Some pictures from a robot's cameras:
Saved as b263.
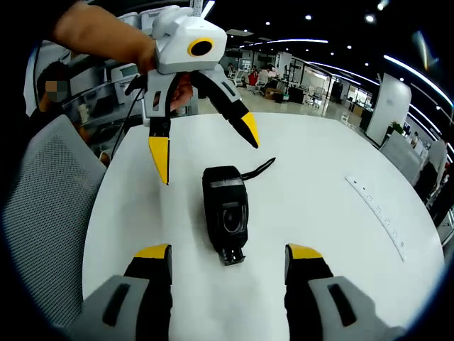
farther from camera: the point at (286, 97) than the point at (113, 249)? Yes.
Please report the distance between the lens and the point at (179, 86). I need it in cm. 17.2
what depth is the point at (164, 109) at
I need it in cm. 13.5
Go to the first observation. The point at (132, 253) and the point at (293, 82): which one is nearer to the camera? point at (132, 253)
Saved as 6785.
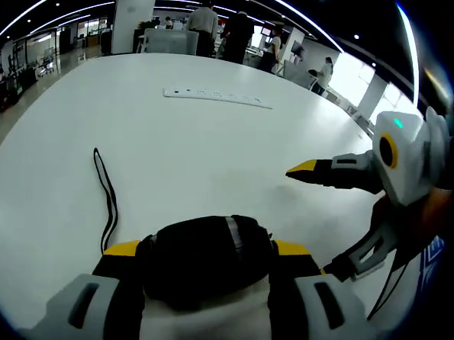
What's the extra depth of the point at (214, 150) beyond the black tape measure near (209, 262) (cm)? 16.8
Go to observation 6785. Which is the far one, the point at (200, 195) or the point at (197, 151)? point at (197, 151)
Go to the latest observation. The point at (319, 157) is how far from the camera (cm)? 33.4
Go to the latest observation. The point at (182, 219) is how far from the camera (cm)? 15.4
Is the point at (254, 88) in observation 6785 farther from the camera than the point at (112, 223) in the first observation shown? Yes.
